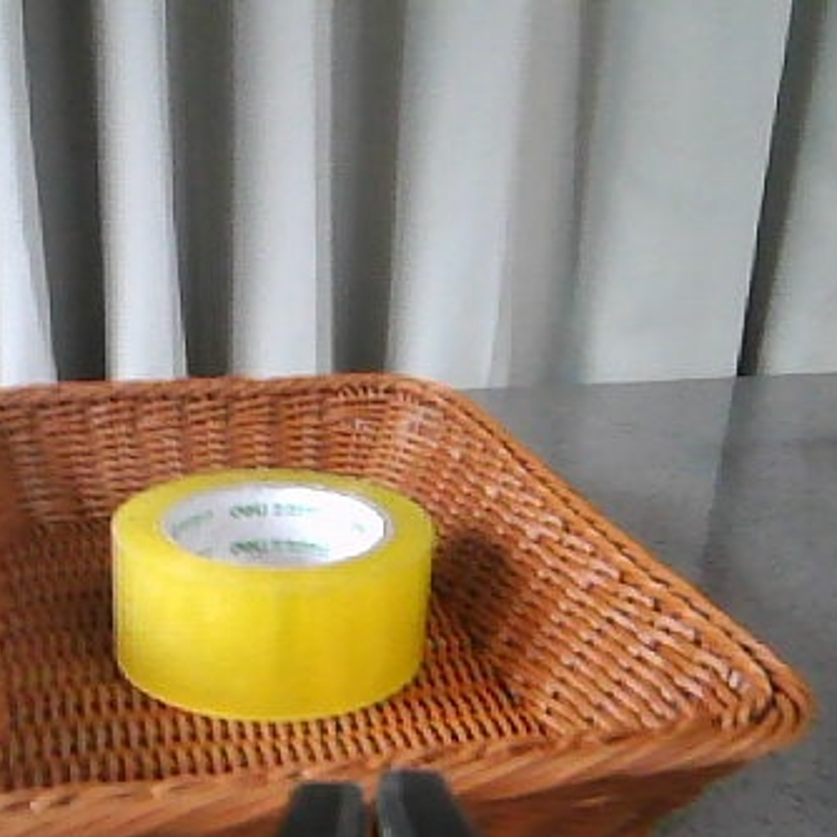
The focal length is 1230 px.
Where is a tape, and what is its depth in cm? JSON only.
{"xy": [271, 587], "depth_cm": 37.7}
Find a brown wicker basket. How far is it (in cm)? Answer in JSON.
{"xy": [86, 820], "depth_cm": 25.1}
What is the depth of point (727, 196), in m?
0.807
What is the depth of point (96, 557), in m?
0.509
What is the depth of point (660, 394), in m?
0.817
